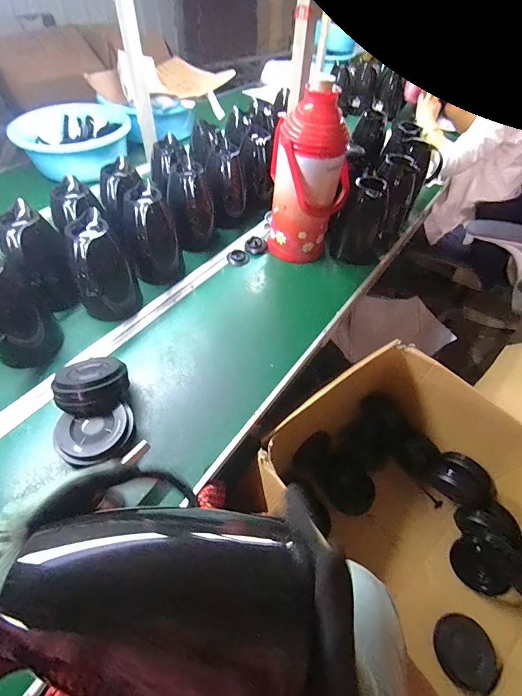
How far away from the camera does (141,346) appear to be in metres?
0.717

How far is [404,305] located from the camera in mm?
1277

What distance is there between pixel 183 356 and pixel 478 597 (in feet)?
2.751

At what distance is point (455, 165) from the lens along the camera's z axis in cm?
110.6

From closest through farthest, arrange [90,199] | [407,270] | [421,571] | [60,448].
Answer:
[60,448] < [90,199] < [421,571] < [407,270]

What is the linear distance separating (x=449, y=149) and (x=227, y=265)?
84.9 cm

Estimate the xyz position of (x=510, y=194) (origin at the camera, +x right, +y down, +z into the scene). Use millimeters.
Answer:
(855, -527, 1178)

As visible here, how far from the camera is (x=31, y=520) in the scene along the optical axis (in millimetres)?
262

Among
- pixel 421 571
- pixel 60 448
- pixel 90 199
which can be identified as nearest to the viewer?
pixel 60 448

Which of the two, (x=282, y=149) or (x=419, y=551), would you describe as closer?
(x=282, y=149)

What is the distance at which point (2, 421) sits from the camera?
0.596m

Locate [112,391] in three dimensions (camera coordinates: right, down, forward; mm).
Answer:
(-253, 73, 585)

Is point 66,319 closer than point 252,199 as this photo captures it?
Yes

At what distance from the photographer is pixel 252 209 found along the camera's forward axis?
3.408 ft

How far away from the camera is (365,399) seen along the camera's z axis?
891 millimetres

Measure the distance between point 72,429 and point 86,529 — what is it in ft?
1.114

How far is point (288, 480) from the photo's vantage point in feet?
2.867

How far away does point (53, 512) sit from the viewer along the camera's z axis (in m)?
0.268

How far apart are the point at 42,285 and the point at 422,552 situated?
1044 millimetres

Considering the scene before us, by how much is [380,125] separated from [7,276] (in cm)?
114.1

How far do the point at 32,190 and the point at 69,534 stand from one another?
1.255 meters

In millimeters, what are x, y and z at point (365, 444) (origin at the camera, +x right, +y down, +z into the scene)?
(271, 249, 889)
